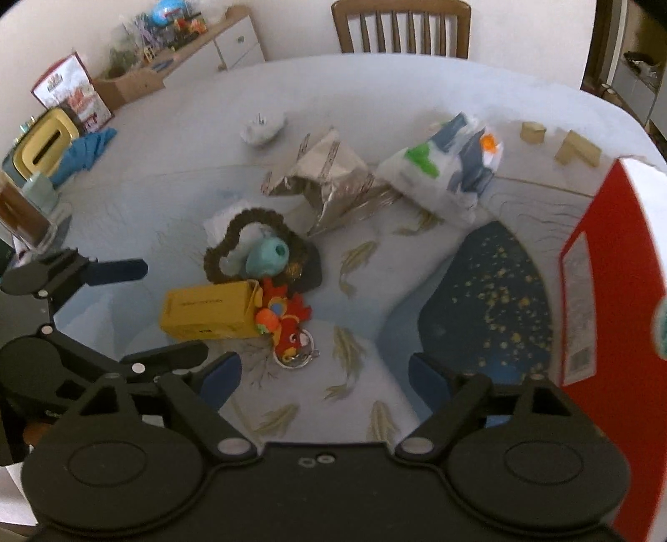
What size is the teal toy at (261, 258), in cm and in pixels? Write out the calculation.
True span ≈ 3.1 cm
Endpoints: (246, 261), (289, 254)
Span in pixels = √((289 − 246)² + (261 − 254)²) = 44 px
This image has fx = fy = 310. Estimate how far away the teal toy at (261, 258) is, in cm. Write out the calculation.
Depth = focal length × true span / span in pixels = 310 × 3.1 / 44 = 21.8 cm
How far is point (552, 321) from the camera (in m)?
0.178
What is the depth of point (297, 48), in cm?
93.5
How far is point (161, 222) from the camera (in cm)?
30.0
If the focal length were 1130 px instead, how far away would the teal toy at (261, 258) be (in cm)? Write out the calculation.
Depth = focal length × true span / span in pixels = 1130 × 3.1 / 44 = 79.6 cm
